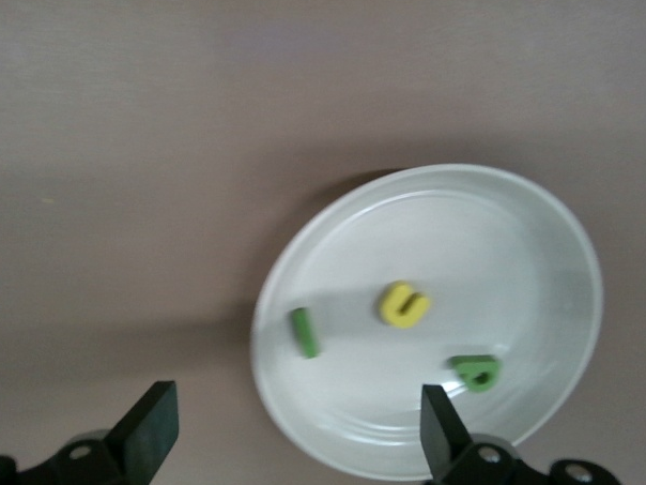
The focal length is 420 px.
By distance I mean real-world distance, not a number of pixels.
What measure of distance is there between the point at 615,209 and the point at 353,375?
0.615ft

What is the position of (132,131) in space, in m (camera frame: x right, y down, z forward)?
(-0.094, -0.055, 0.205)

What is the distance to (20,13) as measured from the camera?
0.186 metres

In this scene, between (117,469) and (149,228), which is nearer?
(117,469)

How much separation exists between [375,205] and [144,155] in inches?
4.72

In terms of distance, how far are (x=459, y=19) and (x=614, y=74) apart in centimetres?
9.4

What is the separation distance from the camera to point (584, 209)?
0.793 ft

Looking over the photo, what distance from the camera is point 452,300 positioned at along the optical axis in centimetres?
24.6

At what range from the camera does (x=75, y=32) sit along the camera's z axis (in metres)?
0.190

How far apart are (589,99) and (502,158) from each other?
5.7 cm

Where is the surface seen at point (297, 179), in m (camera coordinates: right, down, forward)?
(-0.013, -0.033, 0.220)

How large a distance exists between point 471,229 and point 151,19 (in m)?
0.193

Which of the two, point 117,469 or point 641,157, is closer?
point 117,469

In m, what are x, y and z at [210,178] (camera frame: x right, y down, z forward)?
(-0.058, -0.033, 0.216)

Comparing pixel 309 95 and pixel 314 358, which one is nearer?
pixel 309 95

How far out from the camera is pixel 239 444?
268 millimetres

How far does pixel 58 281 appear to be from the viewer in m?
0.224

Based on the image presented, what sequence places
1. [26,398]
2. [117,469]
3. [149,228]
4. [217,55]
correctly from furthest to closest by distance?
[26,398] > [149,228] > [217,55] > [117,469]

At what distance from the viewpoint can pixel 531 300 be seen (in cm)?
24.8

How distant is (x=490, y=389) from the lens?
0.266 metres

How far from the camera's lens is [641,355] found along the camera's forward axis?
278 mm

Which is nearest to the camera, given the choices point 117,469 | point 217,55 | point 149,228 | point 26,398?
point 117,469

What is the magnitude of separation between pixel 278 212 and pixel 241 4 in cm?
10.1
